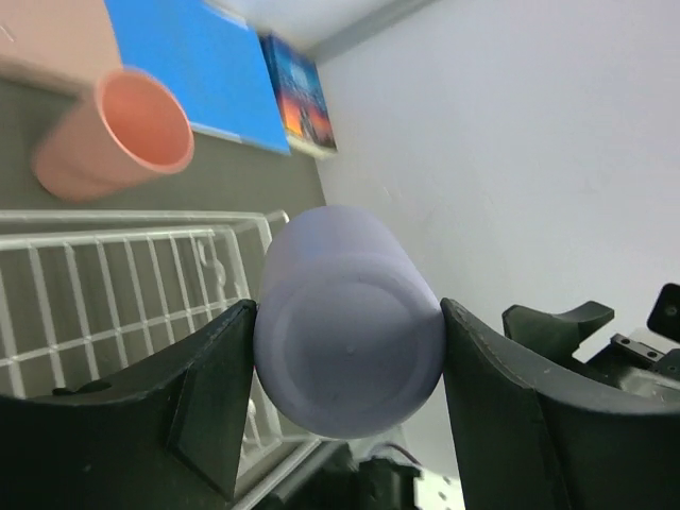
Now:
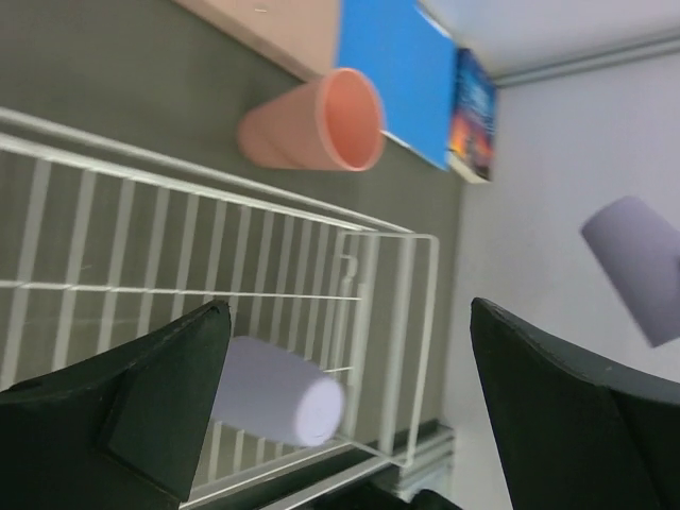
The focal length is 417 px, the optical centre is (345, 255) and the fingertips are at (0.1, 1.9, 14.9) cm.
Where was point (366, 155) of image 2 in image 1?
[179, 152]
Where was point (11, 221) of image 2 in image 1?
out of view
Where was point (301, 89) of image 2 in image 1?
[82, 106]
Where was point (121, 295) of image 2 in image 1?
out of view
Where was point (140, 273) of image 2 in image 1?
out of view
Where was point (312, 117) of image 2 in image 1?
[104, 130]
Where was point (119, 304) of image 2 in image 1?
out of view
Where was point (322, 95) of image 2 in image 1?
[100, 103]
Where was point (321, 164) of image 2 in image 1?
[136, 176]
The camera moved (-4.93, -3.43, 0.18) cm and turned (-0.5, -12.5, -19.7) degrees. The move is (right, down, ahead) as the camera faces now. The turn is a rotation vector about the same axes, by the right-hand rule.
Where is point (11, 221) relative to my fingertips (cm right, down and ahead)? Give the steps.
Same point in image 1: out of view, so can't triangulate
Depth ≈ 28.0 cm
Right of the camera ≈ -22.8 cm
Down from the camera ≈ -2.3 cm
Offset = (right, down, depth) - fingertips = (-22.8, -2.3, 28.0) - (0.1, 1.9, 14.9) = (-22.9, -4.2, 13.1) cm
Would closing now pinch that exact spot? no
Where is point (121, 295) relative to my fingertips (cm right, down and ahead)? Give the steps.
Same point in image 1: out of view, so can't triangulate
Depth ≈ 33.9 cm
Right of the camera ≈ -18.4 cm
Down from the camera ≈ 3.3 cm
Offset = (right, down, depth) - fingertips = (-18.4, 3.3, 33.9) - (0.1, 1.9, 14.9) = (-18.5, 1.4, 19.0) cm
Would closing now pinch that exact spot? no
